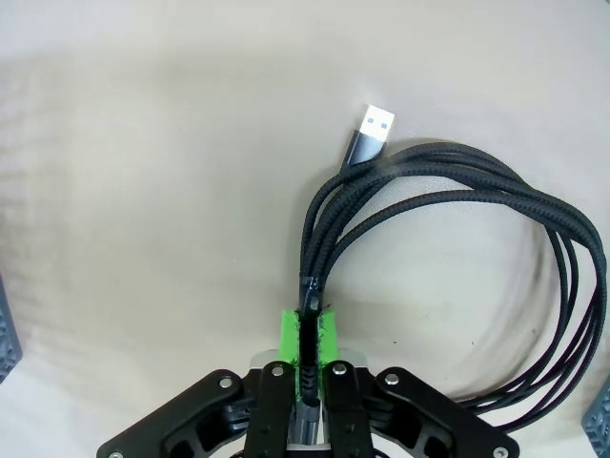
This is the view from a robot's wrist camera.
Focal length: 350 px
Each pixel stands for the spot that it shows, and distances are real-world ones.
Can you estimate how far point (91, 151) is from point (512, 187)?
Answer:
0.202 m
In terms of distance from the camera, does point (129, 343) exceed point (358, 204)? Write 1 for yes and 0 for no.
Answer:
1
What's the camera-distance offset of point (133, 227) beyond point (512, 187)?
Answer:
0.031 m
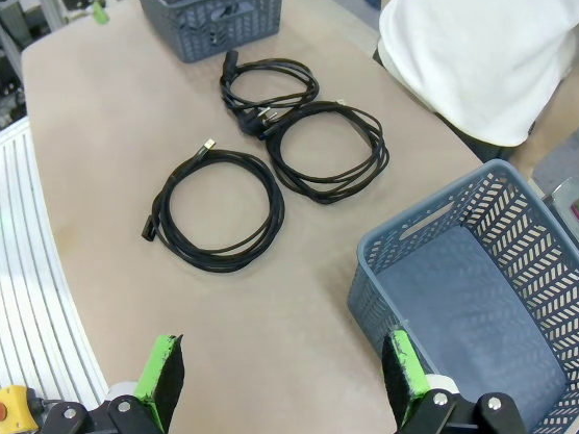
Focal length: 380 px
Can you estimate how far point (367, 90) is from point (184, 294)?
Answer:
0.432 m
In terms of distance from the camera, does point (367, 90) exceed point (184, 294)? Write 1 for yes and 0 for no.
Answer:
1
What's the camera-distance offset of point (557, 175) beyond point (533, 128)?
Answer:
1.131 m
